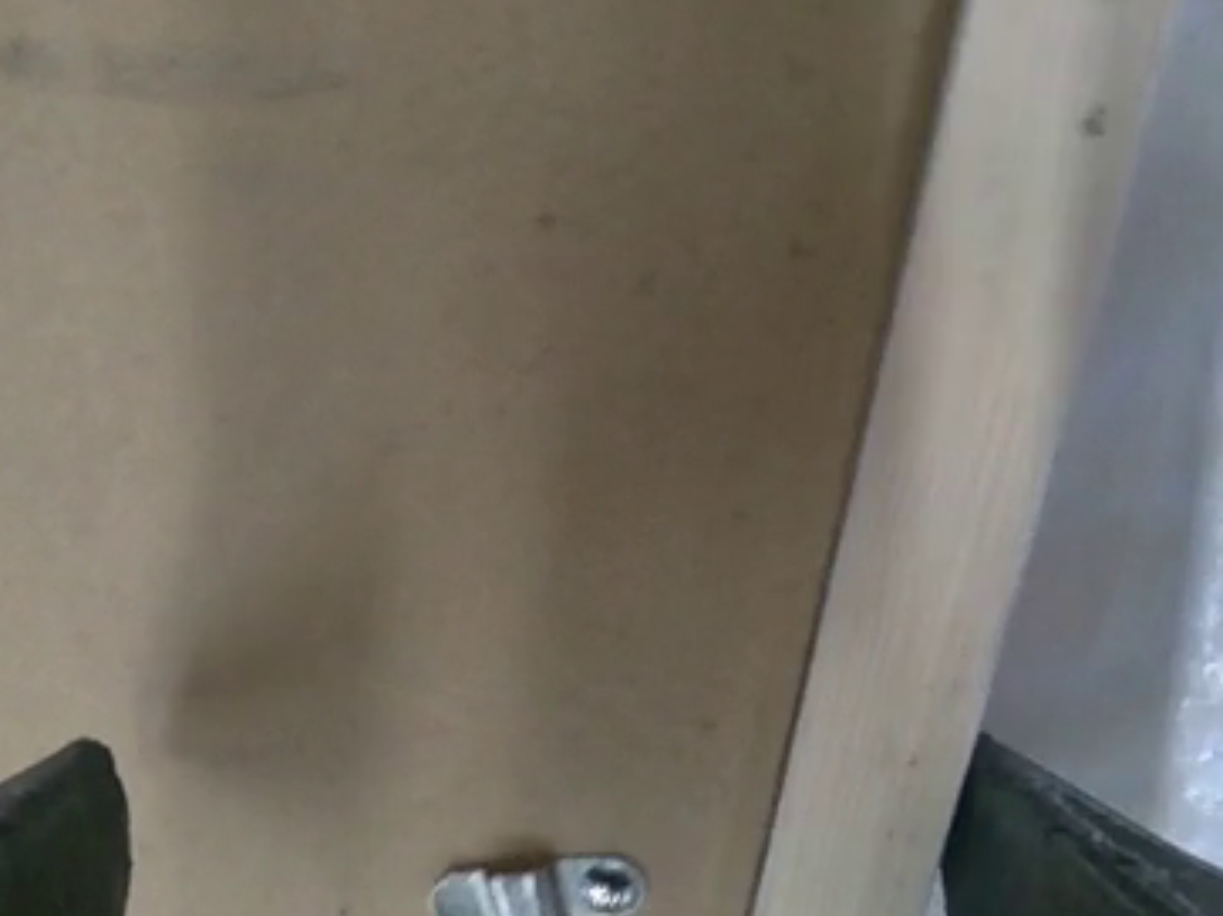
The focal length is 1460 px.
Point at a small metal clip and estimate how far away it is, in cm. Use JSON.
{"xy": [513, 904], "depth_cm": 16.1}
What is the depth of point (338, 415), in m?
0.145
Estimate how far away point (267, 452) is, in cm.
14.7
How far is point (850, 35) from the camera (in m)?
0.124
